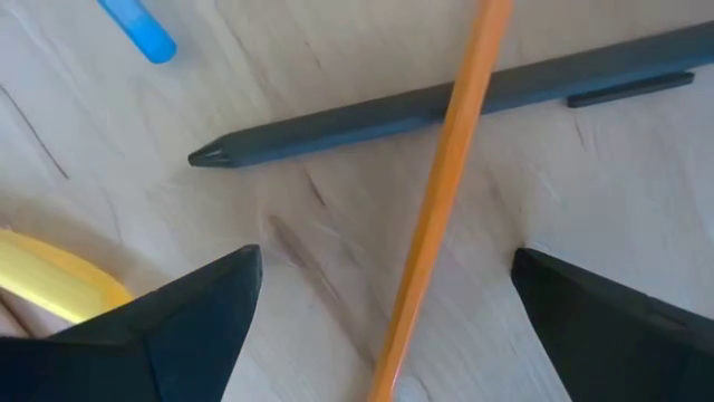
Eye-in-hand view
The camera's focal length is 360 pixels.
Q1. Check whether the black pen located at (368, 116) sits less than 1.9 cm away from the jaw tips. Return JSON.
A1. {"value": false}

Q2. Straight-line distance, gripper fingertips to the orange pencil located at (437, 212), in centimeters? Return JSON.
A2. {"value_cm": 2.7}

